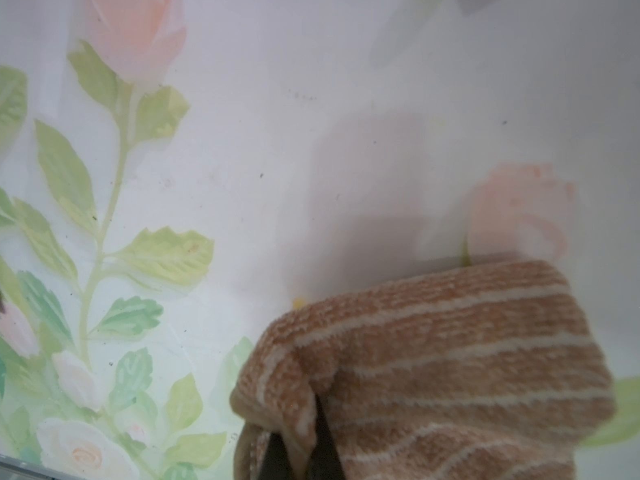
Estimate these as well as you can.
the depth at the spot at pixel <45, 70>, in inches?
4.2

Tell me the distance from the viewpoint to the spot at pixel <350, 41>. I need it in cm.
9.2

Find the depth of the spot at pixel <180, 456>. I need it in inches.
6.6

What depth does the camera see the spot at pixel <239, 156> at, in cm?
10.7

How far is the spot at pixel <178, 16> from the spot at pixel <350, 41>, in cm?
6.2

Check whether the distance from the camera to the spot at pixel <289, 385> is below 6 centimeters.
no

